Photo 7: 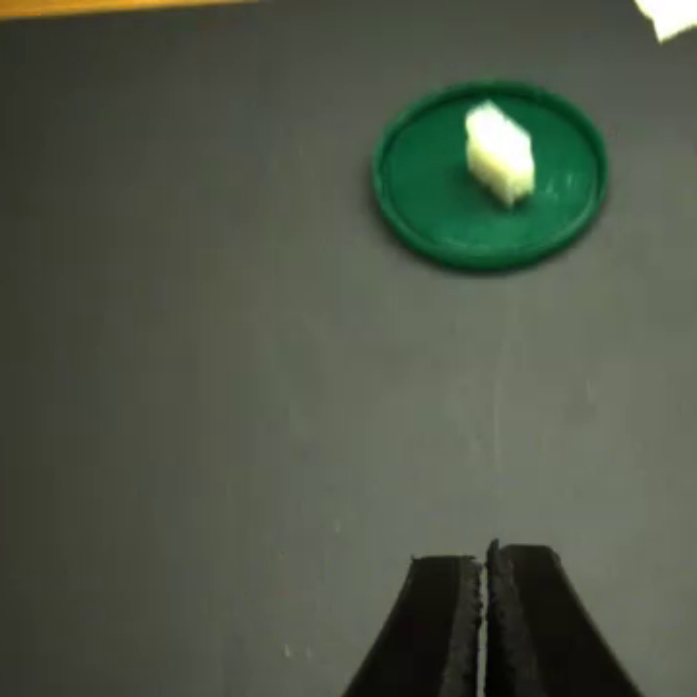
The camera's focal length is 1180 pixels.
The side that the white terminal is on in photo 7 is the right.
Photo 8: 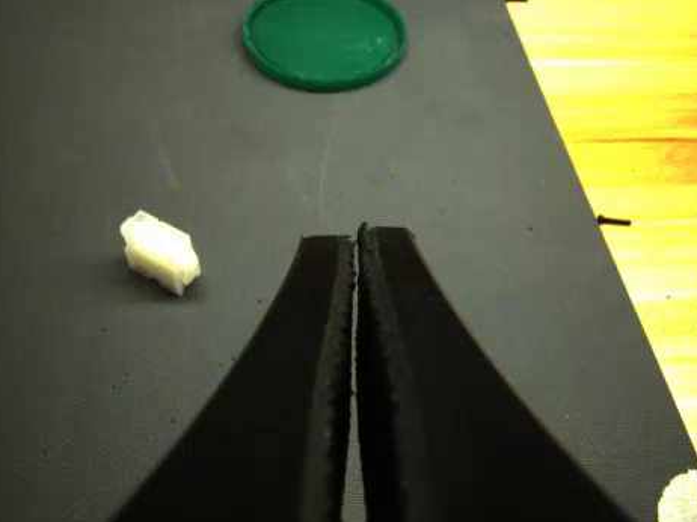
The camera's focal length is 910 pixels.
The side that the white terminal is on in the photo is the left.
